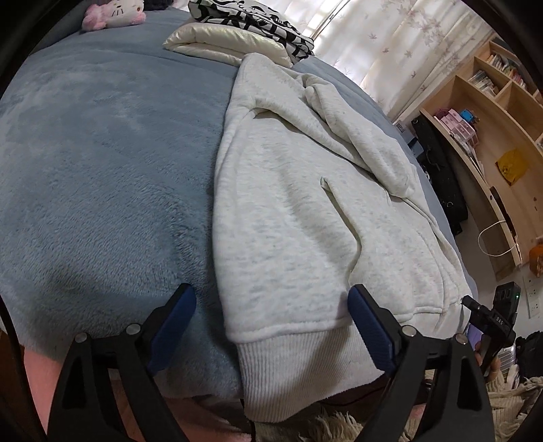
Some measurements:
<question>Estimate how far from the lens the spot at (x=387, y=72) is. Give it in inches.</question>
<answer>About 37.5 inches.</answer>
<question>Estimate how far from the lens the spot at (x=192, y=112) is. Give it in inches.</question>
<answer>About 7.3 inches.</answer>
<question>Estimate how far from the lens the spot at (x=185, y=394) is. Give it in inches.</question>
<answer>About 3.0 inches.</answer>
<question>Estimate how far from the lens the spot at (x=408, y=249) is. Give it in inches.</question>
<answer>About 7.5 inches.</answer>
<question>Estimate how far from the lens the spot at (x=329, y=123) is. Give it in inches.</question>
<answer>About 11.0 inches.</answer>
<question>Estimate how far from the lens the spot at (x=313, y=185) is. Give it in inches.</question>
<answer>About 7.4 inches.</answer>
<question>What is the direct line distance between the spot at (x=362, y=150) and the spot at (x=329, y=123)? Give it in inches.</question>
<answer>About 2.6 inches.</answer>
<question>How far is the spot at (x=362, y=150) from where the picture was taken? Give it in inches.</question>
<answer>About 10.9 inches.</answer>
